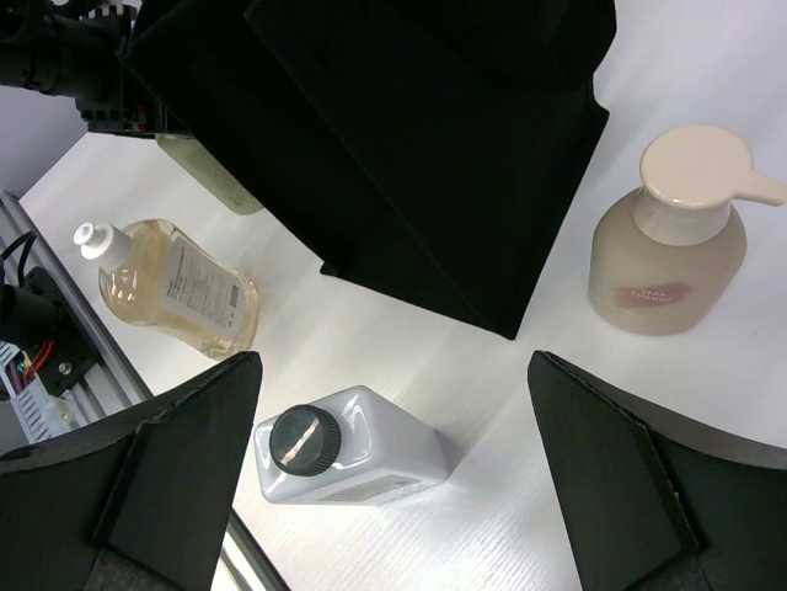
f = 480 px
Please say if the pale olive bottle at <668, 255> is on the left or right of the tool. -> Right.
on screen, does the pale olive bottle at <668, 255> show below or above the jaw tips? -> Above.
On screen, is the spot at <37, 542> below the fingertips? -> Yes.
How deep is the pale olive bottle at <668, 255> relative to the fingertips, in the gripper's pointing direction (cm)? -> 11.2 cm.
